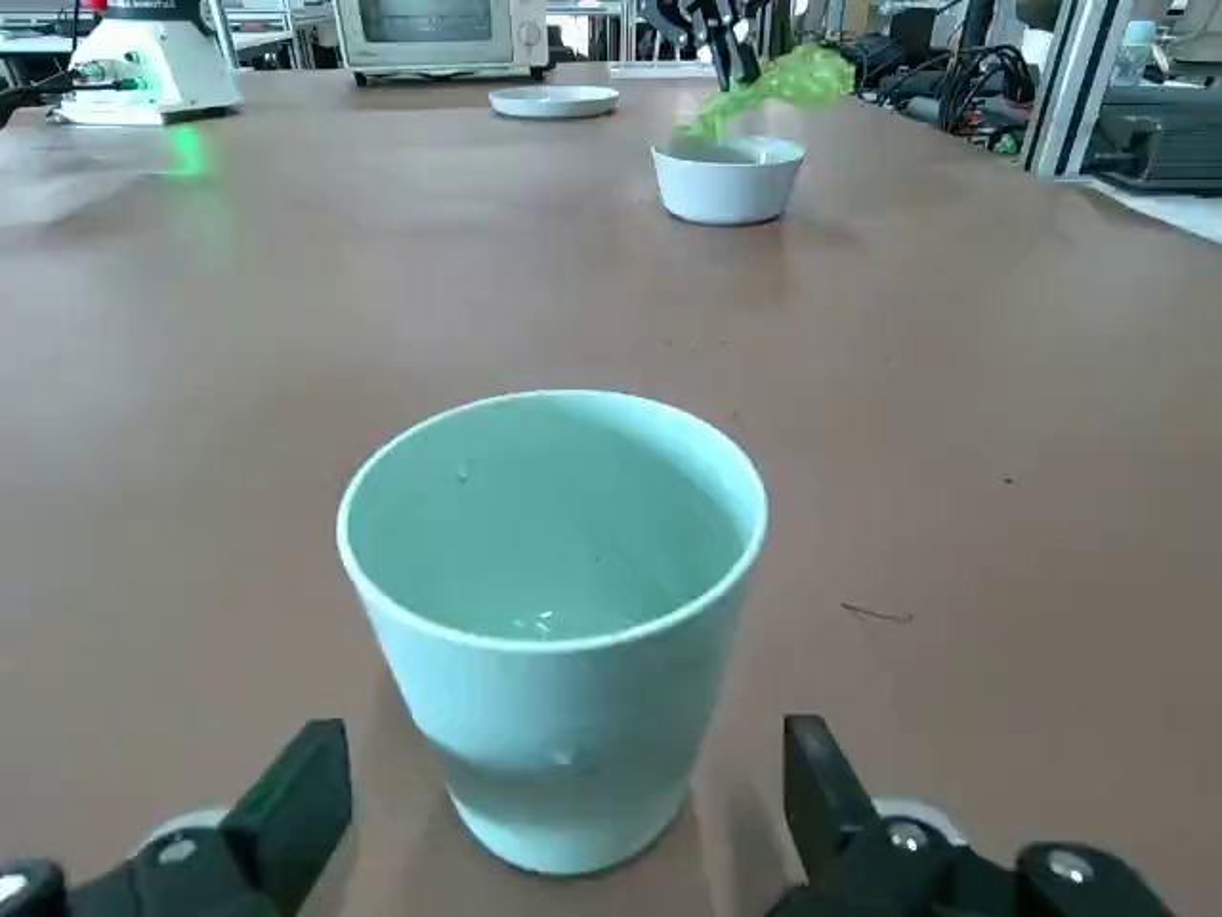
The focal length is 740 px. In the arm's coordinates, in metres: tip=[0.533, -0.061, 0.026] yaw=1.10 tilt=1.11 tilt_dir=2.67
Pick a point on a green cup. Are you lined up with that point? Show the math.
Green cup: pixel (556, 669)
Going straight down, the gripper lands at: (577, 803)
Gap right in the picture ≈ 0.001 m
Gap up in the picture ≈ -0.028 m, after correcting for the viewing angle (in raw pixels, the point is above the landing spot)
Picture right, in the arm's axes = (cos(yaw), sin(yaw)) = (cos(1.10), sin(1.10)) = (0.454, 0.891)
Picture up, in the arm's axes = (-sin(yaw), cos(yaw)) = (-0.891, 0.454)
Move = gap right · picture right + gap up · picture up = 0.001 · (0.454, 0.891) + (-0.028) · (-0.891, 0.454) = (0.025, -0.012) m
Goal = tip + move = (0.533, -0.061) + (0.025, -0.012) = (0.558, -0.073) m
Length of the move = √(0.025² + (-0.012)²) = 0.028 m
Lined up (within 0.02 m)? 0.028 ≥ 0.02, so no
